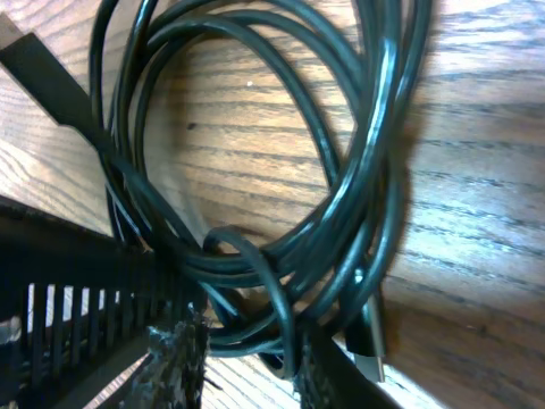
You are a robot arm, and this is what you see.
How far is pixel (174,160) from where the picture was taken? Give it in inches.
5.5
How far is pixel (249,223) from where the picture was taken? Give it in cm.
12.1
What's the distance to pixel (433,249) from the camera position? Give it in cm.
9.0
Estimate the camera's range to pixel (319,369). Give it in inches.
2.8
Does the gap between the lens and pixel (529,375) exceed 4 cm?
Yep.
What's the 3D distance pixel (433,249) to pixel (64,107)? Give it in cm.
10.4
